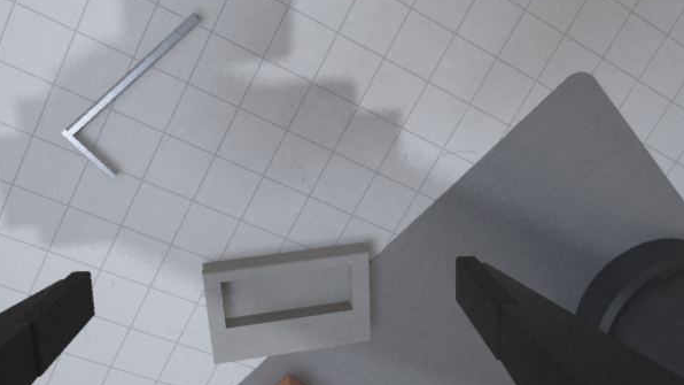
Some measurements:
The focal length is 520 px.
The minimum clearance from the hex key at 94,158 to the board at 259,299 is 5.7 centimetres.
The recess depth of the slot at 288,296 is 0.8 centimetres.
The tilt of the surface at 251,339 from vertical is 90 deg.
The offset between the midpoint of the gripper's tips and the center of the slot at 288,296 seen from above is 6.1 centimetres.
